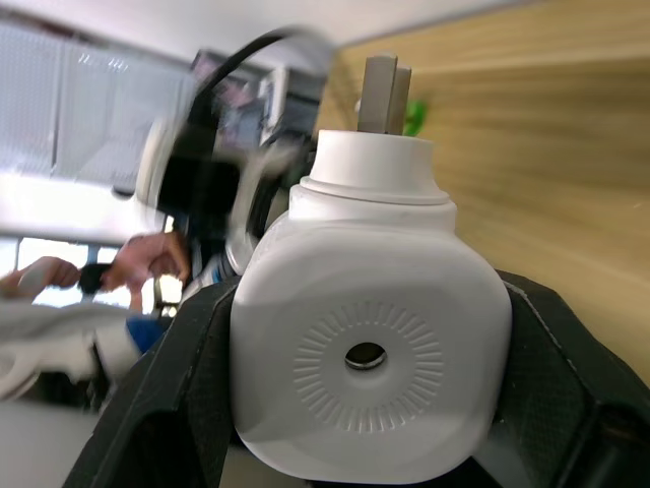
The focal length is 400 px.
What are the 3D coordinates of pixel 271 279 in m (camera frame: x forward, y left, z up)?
(0.073, 0.010, -0.007)

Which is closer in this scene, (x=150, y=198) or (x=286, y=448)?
(x=286, y=448)

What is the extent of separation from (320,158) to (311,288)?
0.028 metres

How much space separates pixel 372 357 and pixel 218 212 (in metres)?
0.144

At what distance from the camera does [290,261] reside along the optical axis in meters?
0.072

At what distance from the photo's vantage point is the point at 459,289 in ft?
0.240

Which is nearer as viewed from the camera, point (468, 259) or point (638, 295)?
point (468, 259)

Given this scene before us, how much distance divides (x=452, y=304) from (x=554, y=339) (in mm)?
17

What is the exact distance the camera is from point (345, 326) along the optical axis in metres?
0.076

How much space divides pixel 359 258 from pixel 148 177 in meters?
0.167

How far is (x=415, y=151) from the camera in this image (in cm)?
7.7

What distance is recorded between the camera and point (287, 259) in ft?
0.238

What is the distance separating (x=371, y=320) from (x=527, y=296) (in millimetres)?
31

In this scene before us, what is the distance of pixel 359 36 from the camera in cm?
62.7

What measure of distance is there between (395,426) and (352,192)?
4.9 centimetres

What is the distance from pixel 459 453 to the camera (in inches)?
3.23

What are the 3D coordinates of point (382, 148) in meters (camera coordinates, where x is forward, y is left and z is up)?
(0.075, -0.011, 0.018)

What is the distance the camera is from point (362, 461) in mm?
83

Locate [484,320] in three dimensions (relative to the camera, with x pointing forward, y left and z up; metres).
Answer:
(0.074, -0.030, -0.015)

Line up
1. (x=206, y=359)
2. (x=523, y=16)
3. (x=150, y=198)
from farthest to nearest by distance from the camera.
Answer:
1. (x=523, y=16)
2. (x=150, y=198)
3. (x=206, y=359)

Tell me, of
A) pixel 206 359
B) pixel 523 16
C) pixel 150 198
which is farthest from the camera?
pixel 523 16

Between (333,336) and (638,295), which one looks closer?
(333,336)

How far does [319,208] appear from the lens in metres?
0.079
